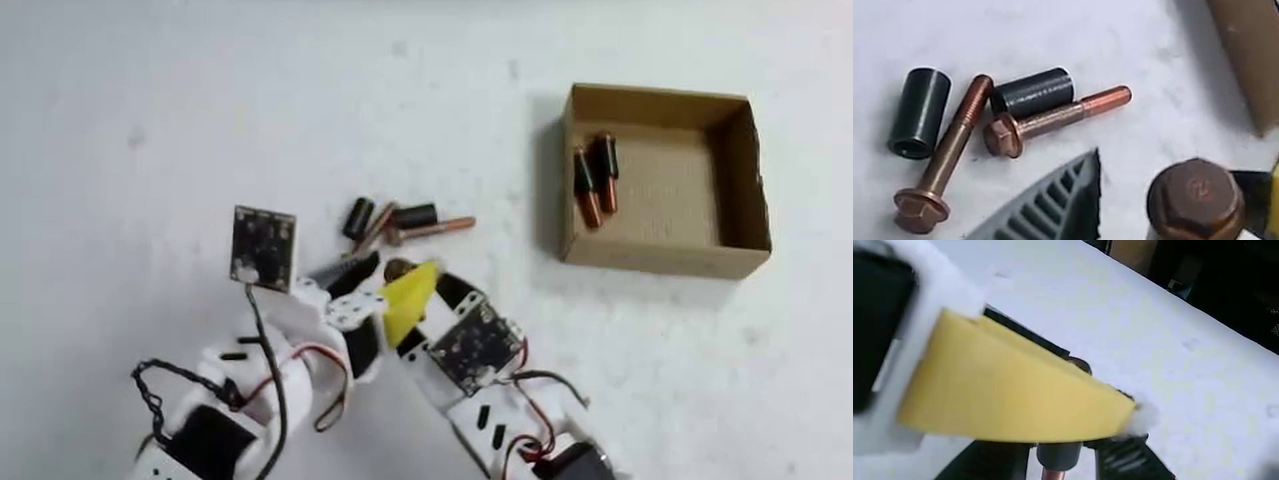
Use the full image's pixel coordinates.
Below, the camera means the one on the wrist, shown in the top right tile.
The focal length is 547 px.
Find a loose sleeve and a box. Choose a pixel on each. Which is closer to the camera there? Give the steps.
Loose sleeve: at (919, 111), depth ≈ 21.6 cm
Box: at (1238, 22), depth ≈ 30.5 cm
Comparison: 21.6 < 30.5
Answer: loose sleeve
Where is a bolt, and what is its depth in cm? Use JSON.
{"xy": [947, 156], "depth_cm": 21.4}
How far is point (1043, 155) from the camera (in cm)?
24.0
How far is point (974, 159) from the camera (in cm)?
22.9
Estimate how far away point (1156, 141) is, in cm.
26.5
